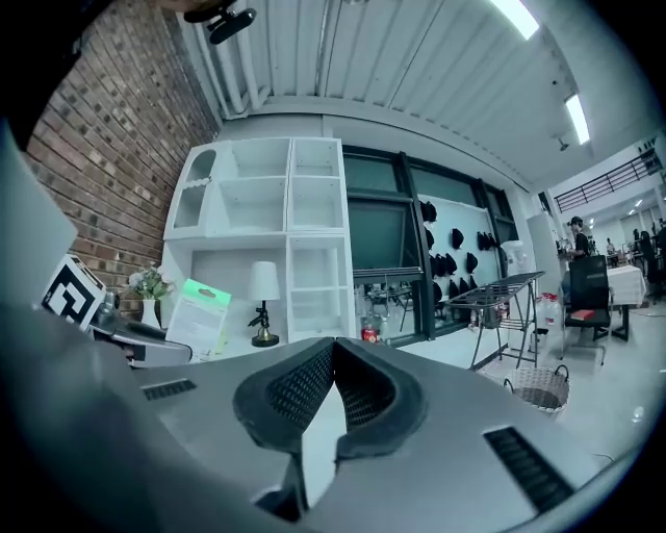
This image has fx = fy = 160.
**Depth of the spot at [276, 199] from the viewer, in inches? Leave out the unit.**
37.3

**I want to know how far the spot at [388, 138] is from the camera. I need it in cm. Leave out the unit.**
150.6

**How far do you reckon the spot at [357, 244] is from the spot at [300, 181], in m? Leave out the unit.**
0.885

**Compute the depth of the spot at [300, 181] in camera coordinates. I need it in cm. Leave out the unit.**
79.4

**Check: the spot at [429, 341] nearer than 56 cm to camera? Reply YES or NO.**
NO.

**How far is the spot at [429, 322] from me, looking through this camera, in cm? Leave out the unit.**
133.6

